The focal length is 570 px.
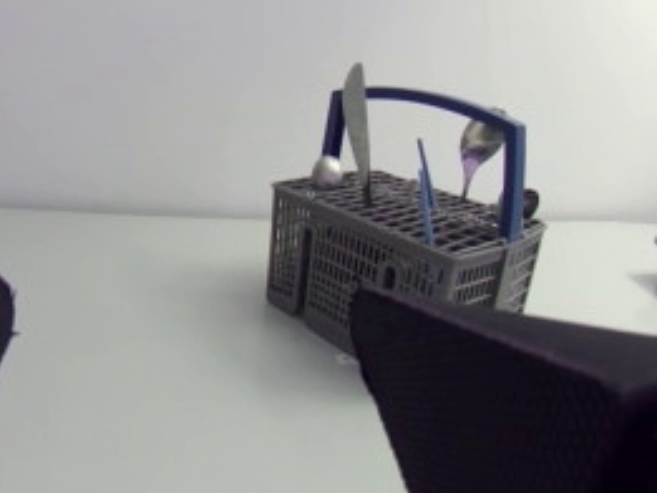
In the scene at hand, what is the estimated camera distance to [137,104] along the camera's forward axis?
2.387 feet

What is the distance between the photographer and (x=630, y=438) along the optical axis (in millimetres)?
48

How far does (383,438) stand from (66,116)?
1.971 ft

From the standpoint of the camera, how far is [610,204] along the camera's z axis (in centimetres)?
99.3

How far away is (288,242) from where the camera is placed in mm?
532

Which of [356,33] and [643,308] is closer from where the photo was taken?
[643,308]

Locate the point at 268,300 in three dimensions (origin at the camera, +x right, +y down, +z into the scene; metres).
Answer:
(-0.059, 0.054, 0.567)

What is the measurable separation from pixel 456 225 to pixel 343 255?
97 mm

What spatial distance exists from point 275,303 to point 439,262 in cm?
21.1

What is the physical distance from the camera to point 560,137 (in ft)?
3.00

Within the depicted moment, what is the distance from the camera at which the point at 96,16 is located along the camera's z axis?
2.199ft

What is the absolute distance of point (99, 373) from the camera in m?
0.41

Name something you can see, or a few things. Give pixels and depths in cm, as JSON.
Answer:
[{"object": "basket", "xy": [406, 260], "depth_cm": 42.7}]

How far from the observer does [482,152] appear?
0.49m

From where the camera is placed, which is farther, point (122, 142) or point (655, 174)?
point (655, 174)

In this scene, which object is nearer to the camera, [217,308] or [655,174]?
[217,308]

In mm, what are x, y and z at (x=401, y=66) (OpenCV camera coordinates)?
(113, -256, 803)

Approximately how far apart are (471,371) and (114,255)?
60.9 centimetres
